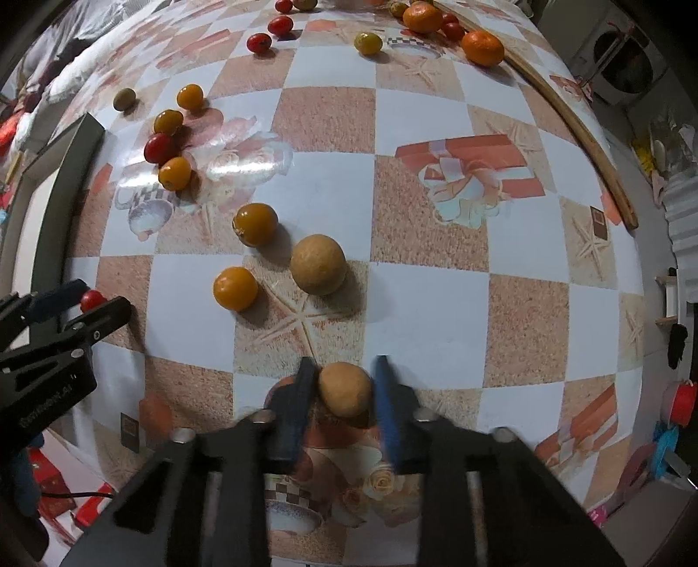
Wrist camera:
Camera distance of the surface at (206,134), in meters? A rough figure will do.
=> 0.14 m
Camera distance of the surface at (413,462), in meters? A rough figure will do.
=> 0.07 m
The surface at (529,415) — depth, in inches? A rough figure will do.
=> 5 in
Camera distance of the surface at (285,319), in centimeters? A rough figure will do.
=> 13 cm
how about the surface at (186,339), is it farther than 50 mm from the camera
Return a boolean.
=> true
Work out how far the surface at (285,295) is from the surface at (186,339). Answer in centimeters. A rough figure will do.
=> 6 cm
